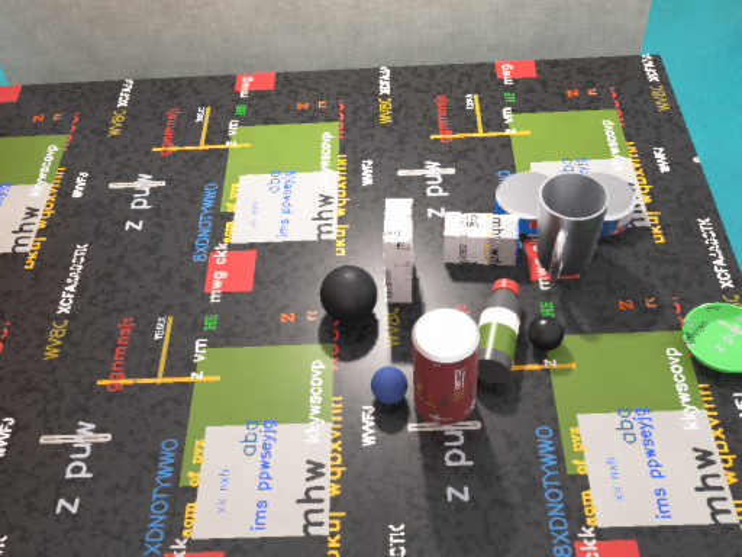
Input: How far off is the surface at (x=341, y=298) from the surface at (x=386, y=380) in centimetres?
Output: 11.2
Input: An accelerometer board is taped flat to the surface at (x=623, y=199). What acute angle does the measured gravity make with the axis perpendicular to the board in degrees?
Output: 1
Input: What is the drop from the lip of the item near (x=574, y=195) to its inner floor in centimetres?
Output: 10.1
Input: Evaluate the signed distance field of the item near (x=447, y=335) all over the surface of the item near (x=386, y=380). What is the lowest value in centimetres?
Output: 0.7
